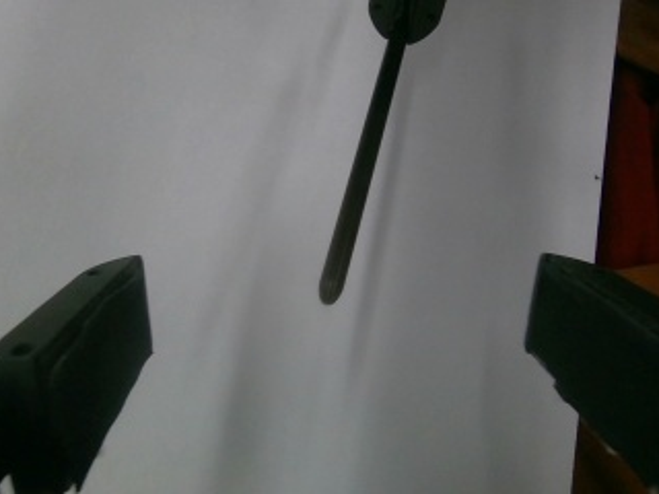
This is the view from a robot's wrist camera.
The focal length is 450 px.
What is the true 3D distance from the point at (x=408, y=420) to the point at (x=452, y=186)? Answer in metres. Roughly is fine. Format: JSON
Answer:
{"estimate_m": 0.09}
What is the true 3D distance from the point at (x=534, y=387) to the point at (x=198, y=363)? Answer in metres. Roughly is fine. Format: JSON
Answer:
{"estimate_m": 0.12}
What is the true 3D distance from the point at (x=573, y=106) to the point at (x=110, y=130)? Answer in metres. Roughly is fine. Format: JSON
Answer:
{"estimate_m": 0.19}
